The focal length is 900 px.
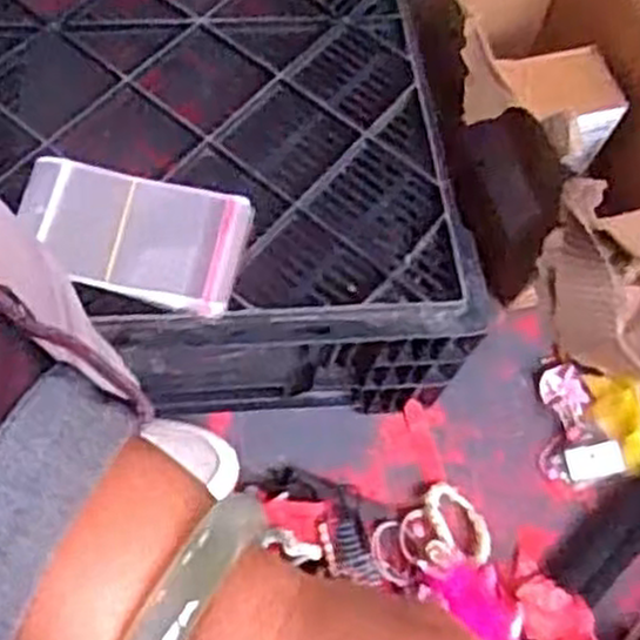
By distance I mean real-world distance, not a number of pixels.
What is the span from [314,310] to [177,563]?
42.1cm

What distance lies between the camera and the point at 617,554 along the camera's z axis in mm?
794

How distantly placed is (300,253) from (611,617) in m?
0.386

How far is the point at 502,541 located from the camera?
2.622 feet

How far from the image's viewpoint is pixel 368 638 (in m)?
0.233

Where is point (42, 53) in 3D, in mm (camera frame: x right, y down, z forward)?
(-235, -225, 725)

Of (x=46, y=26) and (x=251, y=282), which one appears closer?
(x=251, y=282)

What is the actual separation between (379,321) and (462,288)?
6.9 cm

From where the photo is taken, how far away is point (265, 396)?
760 mm

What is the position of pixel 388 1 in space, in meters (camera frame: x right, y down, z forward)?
(0.061, -0.284, 0.782)

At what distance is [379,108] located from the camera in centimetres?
73.7

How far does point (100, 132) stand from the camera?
68.8 centimetres

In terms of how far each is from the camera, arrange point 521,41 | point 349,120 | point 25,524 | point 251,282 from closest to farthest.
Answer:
point 25,524, point 251,282, point 349,120, point 521,41

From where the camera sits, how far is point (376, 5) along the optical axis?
30.77 inches

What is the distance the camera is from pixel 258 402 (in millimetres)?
768

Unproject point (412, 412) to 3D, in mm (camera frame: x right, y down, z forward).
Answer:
(80, 79, 821)

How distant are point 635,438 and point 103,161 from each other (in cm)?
50.5

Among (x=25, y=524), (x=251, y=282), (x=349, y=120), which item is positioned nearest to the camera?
(x=25, y=524)

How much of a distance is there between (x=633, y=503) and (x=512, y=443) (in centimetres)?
10.8

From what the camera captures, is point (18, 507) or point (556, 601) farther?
point (556, 601)

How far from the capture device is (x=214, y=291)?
634 mm

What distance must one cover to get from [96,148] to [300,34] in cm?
21.5

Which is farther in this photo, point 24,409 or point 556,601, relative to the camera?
point 556,601
